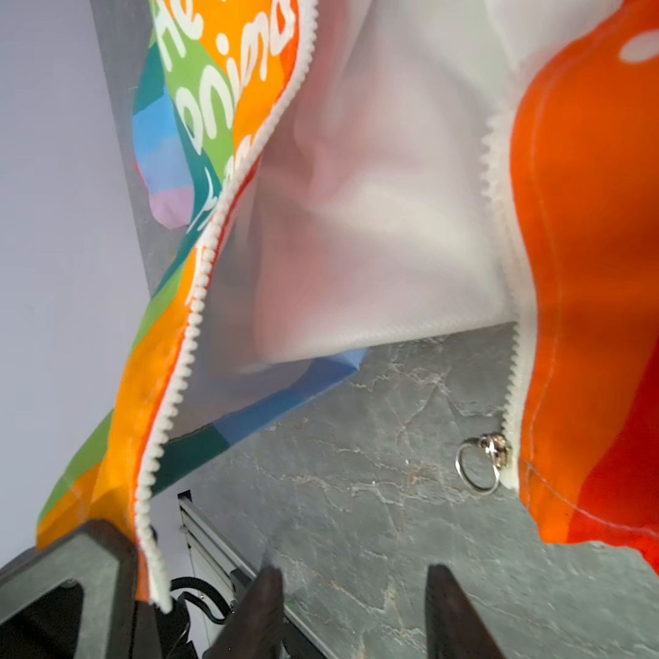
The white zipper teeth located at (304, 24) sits 14.0 cm from the gripper's fingertips.
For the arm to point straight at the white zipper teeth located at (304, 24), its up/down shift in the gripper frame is 11.3 cm up.
